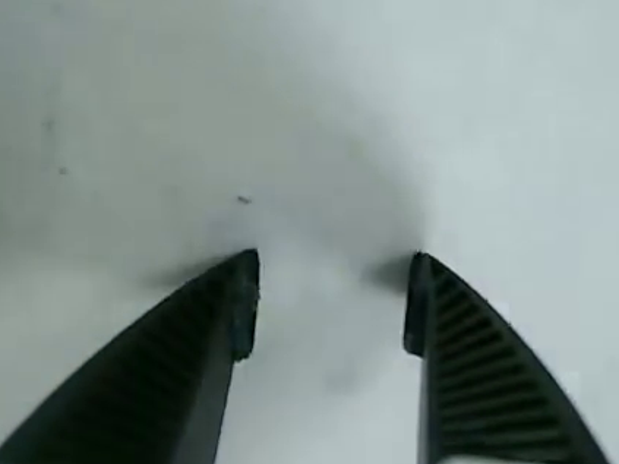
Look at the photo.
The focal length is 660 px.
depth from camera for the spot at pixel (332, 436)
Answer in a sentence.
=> The depth at the spot at pixel (332, 436) is 15.0 cm.
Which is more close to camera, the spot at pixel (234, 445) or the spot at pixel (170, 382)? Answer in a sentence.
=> Of the spot at pixel (234, 445) and the spot at pixel (170, 382), the camera is closer to the spot at pixel (170, 382).
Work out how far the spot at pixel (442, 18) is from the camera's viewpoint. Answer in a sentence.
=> The z-distance from the camera to the spot at pixel (442, 18) is 11.3 cm.
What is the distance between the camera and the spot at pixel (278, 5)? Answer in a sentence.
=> From the viewpoint of this photo, the spot at pixel (278, 5) is 11.0 cm away.
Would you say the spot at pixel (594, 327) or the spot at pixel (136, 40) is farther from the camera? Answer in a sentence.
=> Comparing the spot at pixel (594, 327) with the spot at pixel (136, 40), the object at greater depth is the spot at pixel (594, 327).
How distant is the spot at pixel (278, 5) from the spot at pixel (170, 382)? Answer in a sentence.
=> The distance separating the spot at pixel (170, 382) and the spot at pixel (278, 5) is roughly 6.4 cm.
